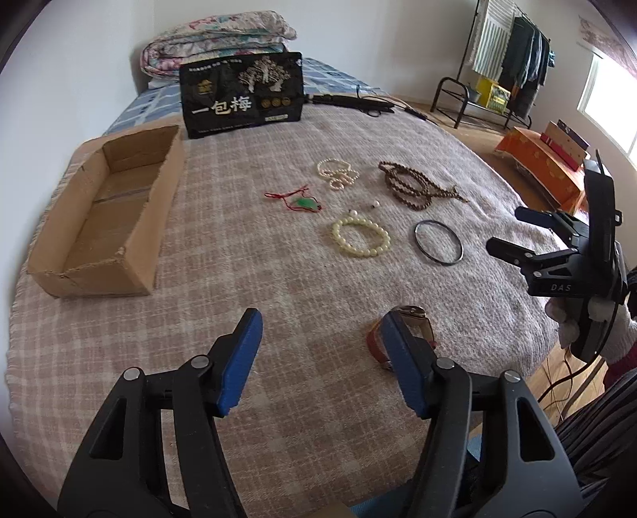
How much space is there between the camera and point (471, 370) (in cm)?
18.2

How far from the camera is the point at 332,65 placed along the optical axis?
137.9 centimetres

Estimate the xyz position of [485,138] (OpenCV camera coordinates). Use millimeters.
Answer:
(1419, -1008, 1544)

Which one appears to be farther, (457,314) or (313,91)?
(313,91)

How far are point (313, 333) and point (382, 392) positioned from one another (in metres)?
0.076

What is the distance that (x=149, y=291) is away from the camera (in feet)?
0.637

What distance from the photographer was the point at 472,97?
55.89 inches

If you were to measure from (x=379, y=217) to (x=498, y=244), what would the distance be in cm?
14.7

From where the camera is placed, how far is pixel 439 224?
29.6cm

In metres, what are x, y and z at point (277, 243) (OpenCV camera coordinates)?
(-0.043, -0.016, 0.250)

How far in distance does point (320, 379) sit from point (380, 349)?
0.053 metres

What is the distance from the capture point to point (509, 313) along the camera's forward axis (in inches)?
8.82

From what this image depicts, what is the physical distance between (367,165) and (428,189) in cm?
10.2

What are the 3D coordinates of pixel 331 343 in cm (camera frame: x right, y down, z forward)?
(1.1, 7.1, 19.6)

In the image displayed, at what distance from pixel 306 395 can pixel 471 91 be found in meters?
2.298

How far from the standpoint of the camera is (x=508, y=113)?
166.2 cm

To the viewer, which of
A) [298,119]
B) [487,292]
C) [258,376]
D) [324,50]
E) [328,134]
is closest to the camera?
[258,376]

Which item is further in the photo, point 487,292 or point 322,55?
point 322,55

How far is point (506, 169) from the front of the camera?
1.244 metres

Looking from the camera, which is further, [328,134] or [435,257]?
[328,134]

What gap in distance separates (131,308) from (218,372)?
19.0cm

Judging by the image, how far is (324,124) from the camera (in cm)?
44.5

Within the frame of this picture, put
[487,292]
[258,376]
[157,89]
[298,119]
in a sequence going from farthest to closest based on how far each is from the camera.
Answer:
1. [157,89]
2. [298,119]
3. [487,292]
4. [258,376]
